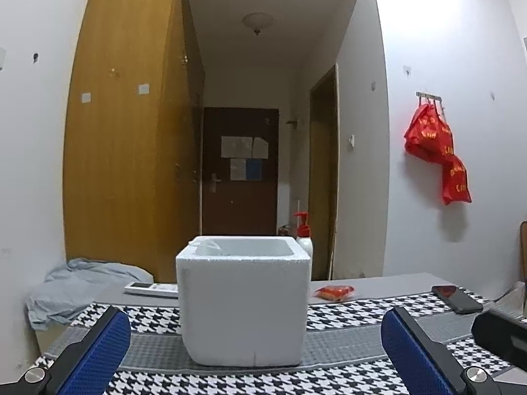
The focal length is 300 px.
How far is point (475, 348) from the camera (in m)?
0.38
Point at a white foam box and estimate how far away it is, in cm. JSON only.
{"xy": [243, 288], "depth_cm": 38.4}
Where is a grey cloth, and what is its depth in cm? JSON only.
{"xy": [73, 286], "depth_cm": 125.3}
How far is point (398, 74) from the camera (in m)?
1.50
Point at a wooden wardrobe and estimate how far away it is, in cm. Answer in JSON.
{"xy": [135, 90], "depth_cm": 148.9}
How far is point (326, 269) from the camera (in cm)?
319.1
